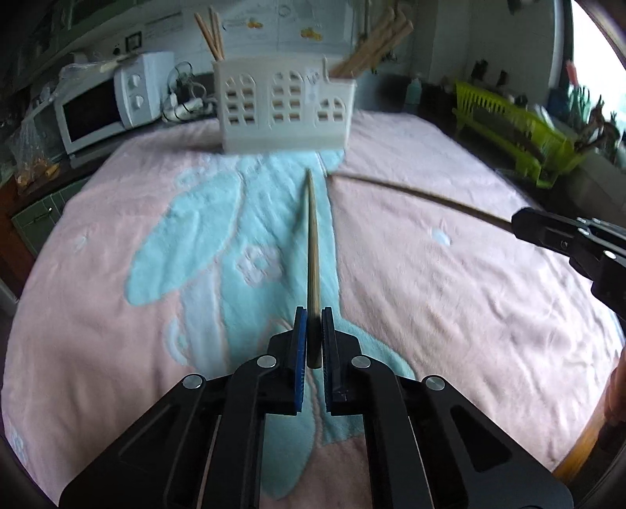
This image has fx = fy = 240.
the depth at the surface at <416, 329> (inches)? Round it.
6 inches
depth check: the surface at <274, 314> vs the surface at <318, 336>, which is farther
The surface at <274, 314>
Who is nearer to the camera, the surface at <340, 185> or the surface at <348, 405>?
The surface at <348, 405>
